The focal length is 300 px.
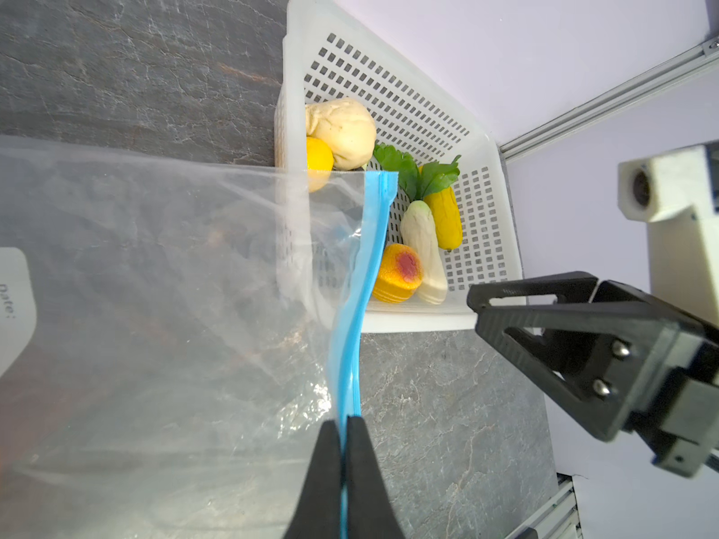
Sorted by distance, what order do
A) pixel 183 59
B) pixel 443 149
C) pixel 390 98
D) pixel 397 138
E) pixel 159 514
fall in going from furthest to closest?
pixel 443 149 > pixel 397 138 > pixel 390 98 > pixel 183 59 > pixel 159 514

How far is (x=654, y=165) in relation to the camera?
0.164 metres

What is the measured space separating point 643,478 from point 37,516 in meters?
0.865

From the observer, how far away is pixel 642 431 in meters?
0.164

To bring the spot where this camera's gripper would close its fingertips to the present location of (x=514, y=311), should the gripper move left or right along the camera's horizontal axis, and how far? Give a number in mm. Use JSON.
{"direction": "right", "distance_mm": 93}

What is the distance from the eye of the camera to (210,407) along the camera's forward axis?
0.231 meters

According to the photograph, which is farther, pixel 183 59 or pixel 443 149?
pixel 443 149

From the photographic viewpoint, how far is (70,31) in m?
0.210

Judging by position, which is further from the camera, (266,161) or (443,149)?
(443,149)

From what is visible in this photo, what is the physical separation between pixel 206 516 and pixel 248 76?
14.76 inches

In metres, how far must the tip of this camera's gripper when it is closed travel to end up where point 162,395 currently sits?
0.182

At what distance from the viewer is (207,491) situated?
0.219 m

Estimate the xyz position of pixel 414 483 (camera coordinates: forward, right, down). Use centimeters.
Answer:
(36.4, 6.2, 23.3)

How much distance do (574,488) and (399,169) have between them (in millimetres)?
722

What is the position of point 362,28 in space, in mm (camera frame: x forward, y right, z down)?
(293, 2, -219)

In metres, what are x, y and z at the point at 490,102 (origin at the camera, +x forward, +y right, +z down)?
(0.690, 0.285, -0.346)

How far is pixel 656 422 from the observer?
15.7cm

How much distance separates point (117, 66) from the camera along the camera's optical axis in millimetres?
228

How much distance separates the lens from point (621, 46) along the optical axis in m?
0.588

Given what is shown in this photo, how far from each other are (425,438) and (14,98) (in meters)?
0.483

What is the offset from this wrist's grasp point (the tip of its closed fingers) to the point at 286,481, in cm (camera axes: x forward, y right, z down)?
(16.7, -5.7, 12.2)

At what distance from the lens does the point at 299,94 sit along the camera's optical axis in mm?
218

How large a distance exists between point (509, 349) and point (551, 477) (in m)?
0.614

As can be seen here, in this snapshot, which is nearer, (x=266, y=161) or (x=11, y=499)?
(x=11, y=499)

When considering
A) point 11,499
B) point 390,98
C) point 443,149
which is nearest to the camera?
point 11,499

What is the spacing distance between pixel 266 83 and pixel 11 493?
0.365 meters

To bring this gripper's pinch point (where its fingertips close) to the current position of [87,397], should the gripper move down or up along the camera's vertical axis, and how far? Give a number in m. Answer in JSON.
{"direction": "down", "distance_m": 0.027}
